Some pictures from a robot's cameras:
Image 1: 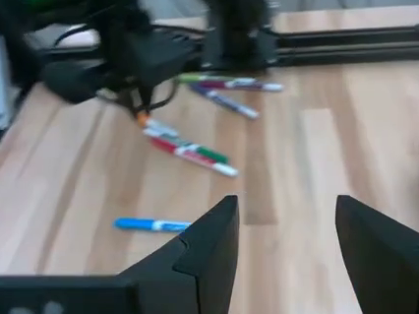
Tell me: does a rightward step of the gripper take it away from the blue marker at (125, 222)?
yes
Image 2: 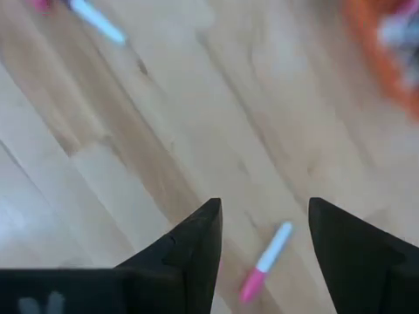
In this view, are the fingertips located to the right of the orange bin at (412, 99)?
no
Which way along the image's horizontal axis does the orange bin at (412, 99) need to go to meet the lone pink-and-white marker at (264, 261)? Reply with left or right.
left
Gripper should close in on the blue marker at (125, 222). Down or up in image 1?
down
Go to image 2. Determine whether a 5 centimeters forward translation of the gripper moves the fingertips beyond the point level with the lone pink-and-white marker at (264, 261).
no
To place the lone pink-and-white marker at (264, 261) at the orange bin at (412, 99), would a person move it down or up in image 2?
up
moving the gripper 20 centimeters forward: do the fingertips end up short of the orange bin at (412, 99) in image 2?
no
